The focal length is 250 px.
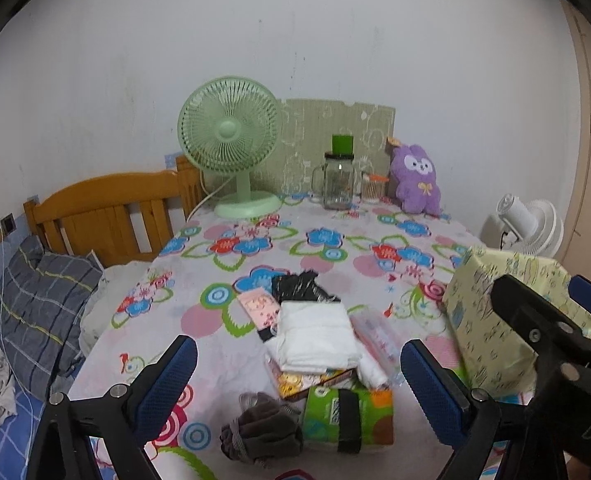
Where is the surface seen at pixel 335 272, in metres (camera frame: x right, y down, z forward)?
(0.061, 0.049, 0.385)

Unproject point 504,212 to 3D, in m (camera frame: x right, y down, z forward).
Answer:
(0.682, -0.112, 0.623)

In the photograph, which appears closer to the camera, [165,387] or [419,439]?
[165,387]

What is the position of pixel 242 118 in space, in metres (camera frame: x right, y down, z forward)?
(-0.102, -0.238, 0.448)

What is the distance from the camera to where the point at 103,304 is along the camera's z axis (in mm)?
416

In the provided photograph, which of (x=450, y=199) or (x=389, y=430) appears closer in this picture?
(x=389, y=430)

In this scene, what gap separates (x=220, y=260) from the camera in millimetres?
418

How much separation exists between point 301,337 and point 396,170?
59.0 centimetres

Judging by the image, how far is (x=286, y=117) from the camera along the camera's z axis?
65.3 cm

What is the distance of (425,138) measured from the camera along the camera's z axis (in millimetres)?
668

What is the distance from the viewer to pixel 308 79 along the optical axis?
601mm

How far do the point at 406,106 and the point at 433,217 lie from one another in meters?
0.342

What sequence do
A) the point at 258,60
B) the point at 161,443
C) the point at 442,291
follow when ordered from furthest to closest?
the point at 258,60 > the point at 442,291 > the point at 161,443

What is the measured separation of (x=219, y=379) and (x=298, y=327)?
0.324 feet

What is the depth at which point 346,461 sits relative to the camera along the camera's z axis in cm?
14.0

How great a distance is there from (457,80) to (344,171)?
1.748ft

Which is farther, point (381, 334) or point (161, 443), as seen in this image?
point (381, 334)

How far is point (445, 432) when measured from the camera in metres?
0.056

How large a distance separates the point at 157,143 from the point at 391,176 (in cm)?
71.1

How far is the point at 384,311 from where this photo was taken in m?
0.301

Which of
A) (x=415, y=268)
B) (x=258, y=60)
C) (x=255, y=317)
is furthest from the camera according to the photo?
(x=258, y=60)

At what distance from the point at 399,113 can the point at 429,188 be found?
0.245 m

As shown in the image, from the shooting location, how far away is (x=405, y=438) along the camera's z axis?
152 mm
